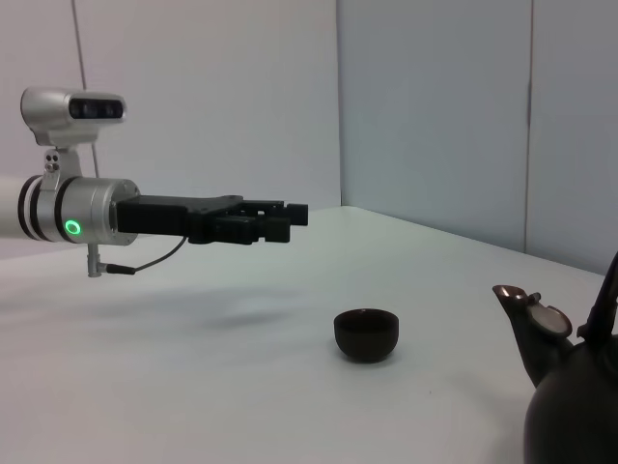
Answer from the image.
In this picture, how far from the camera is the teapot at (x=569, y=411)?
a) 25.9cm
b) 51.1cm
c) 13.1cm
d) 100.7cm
a)
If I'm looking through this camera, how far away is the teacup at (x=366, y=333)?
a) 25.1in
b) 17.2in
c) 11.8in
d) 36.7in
b)
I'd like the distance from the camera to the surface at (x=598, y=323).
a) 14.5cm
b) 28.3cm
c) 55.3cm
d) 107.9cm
b)
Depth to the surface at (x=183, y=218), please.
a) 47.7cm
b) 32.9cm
a)
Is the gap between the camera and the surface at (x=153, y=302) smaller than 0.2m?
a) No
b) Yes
a)
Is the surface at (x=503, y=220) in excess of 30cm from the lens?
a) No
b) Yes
b)
